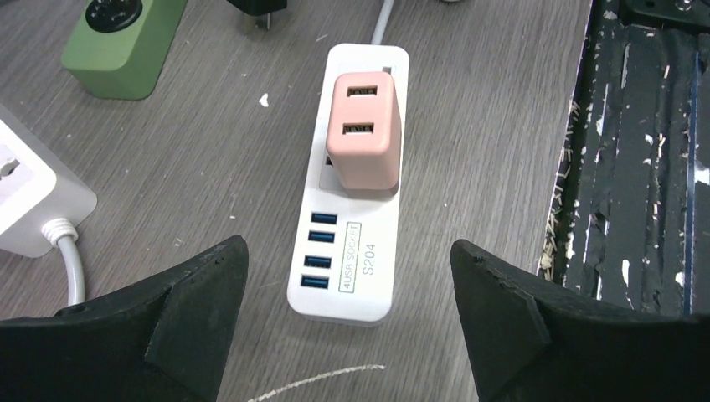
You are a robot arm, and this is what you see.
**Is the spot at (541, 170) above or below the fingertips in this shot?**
above

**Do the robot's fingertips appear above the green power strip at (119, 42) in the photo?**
no

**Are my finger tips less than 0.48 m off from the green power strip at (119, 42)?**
yes

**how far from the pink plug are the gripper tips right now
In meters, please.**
0.043

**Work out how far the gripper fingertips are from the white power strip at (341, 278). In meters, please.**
0.024

